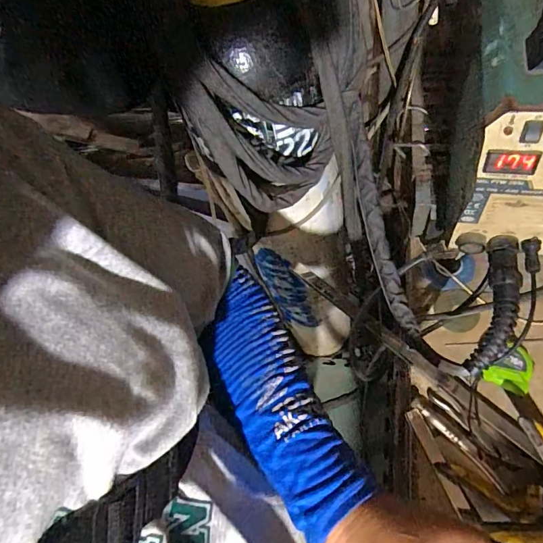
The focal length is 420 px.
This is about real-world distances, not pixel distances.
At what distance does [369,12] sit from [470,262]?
1.410 ft

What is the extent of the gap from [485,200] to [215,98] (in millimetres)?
298

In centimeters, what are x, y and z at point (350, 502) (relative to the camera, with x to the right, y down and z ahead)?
(5.3, 15.0, 28.1)

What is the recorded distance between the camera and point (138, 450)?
218 millimetres

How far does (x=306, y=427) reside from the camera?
0.318m

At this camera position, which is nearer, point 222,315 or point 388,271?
point 222,315

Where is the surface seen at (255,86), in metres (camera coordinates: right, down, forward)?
(-0.016, -0.200, 0.439)

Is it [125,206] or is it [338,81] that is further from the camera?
[338,81]

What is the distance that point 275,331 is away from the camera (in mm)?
375

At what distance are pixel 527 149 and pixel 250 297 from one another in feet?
0.914

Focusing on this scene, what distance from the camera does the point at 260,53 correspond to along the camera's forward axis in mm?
417

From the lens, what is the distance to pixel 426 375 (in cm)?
62.1

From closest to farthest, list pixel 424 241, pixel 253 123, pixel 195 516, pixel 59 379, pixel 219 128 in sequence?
pixel 59 379 → pixel 195 516 → pixel 219 128 → pixel 253 123 → pixel 424 241

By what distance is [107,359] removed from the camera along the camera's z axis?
0.709 ft

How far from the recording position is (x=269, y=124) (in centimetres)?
48.4

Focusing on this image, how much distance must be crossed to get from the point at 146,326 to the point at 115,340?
0.025 metres

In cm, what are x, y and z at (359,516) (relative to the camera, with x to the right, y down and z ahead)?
(5.8, 15.6, 27.4)

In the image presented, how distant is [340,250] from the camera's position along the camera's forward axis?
88.3cm

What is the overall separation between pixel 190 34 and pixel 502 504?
633mm

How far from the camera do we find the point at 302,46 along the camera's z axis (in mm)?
438

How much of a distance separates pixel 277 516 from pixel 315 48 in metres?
0.457

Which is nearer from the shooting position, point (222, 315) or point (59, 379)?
point (59, 379)

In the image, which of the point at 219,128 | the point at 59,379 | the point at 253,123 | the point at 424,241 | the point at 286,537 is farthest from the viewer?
the point at 424,241
